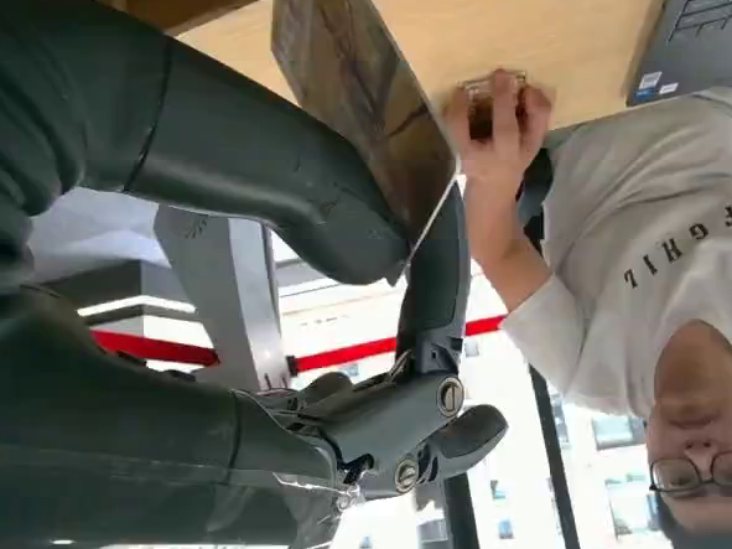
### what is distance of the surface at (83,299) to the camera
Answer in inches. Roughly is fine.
Approximately 113 inches.

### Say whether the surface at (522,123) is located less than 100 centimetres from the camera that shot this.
Yes.

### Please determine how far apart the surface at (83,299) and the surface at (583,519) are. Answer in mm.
Approximately 2898 millimetres.

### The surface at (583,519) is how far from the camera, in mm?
Approximately 2781 millimetres.

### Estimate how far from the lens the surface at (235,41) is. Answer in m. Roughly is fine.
Approximately 0.37 metres.

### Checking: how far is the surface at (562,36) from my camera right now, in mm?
Approximately 412 millimetres.

